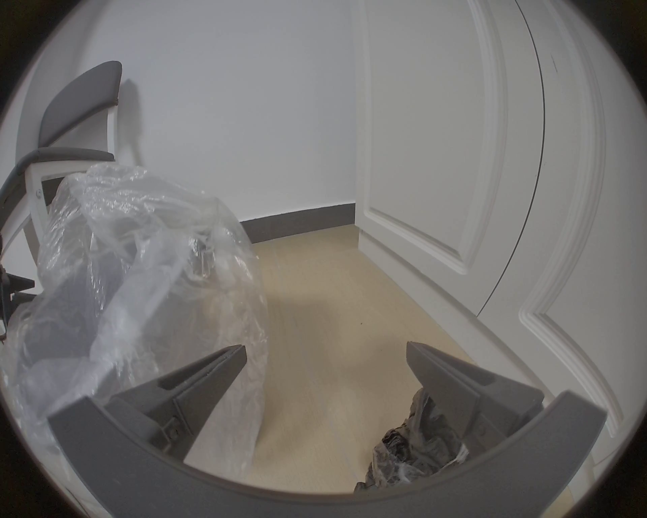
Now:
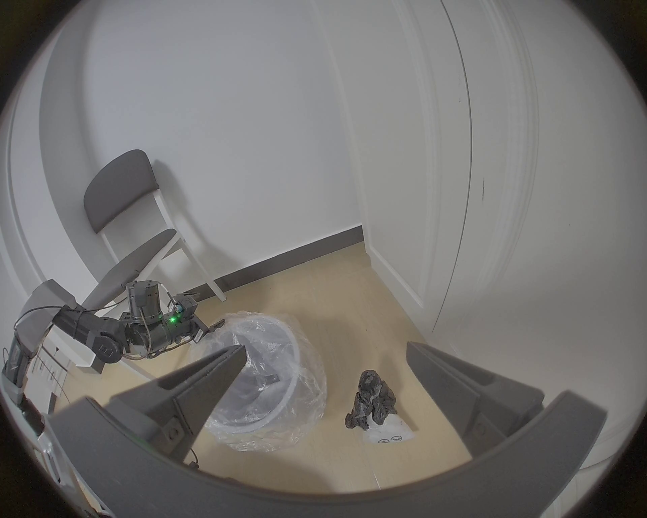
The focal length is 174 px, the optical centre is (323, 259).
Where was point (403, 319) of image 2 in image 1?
[414, 309]
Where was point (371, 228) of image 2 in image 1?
[373, 182]
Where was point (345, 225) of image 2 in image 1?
[328, 199]
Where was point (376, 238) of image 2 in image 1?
[379, 192]
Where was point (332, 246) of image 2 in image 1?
[307, 224]
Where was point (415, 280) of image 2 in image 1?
[454, 227]
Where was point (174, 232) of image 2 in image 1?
[111, 158]
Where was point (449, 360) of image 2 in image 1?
on the gripper
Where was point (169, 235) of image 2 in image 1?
[102, 156]
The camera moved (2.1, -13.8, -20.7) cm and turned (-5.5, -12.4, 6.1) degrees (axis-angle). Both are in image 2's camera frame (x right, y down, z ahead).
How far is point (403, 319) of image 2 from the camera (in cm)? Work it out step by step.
In image 1: (414, 309)
Lens distortion: too large to triangulate
Depth by eye ≈ 50.7 cm
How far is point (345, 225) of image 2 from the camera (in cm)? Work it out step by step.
In image 1: (328, 199)
Lens distortion: small
With the camera's turn undone = (328, 199) rotated by (5.5, 12.4, -6.1) degrees = (360, 175)
Parallax in y = 175 - 225 = -50 px
Pixels from centre = 175 - 259 = -84 px
Depth = (focal length * move down - pixels from centre * move ahead) / parallax = (174 * (-13.8) - (-84) * (-20.7)) / (-50) = (-2401.2 - 1738.8) / (-50) = -4140 / (-50) = 82.8 cm
